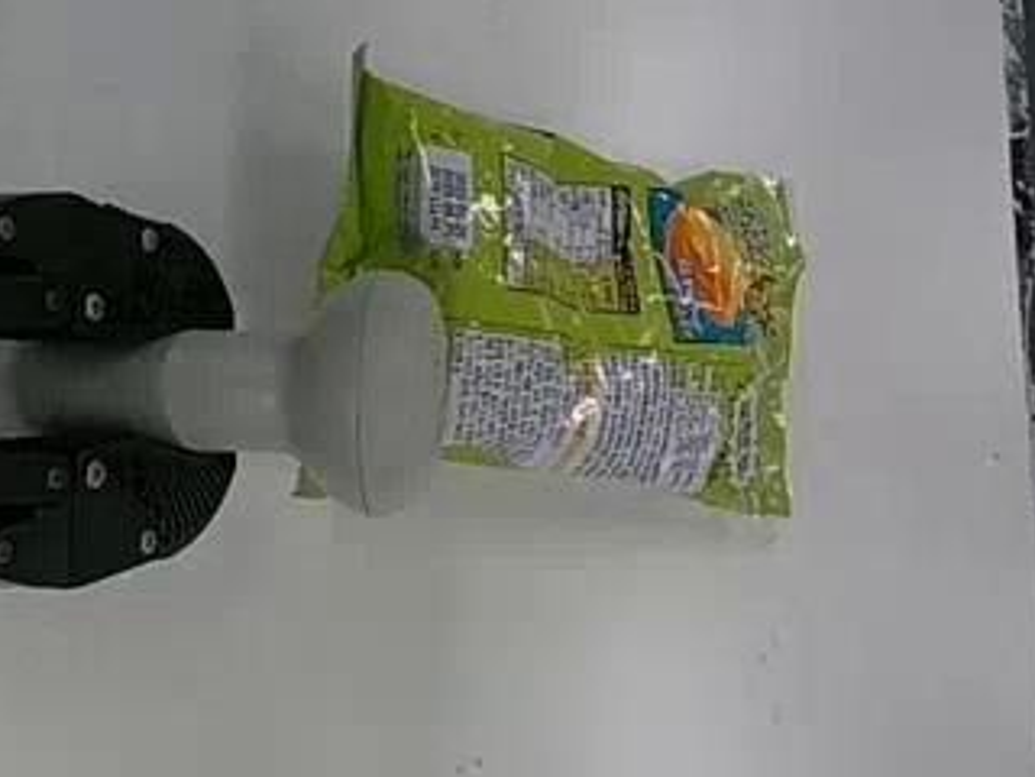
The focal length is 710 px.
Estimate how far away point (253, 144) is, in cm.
29.0
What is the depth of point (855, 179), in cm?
41.8
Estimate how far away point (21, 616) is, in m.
0.242
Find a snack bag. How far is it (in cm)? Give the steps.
Location: (612, 276)
Edge pixels: (539, 469), (596, 157)
Size in the image = sqrt((596 - 539)**2 + (469 - 157)**2) = 317 px
Actual size ~ 13.8 cm
Distance = focal length * actual size / size in the image = 710 * 13.8 / 317 = 30.9 cm
